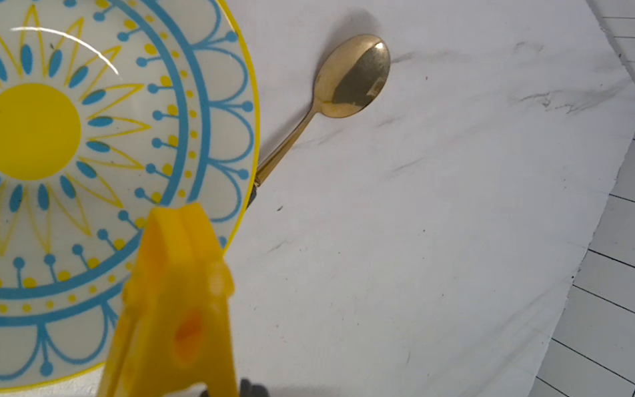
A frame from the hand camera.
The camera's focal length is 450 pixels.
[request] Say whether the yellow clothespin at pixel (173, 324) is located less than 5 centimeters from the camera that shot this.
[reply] No.
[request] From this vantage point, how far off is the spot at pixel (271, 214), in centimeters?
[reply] 24.7
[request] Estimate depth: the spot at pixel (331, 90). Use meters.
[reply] 0.237
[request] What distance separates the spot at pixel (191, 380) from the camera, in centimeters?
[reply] 8.9
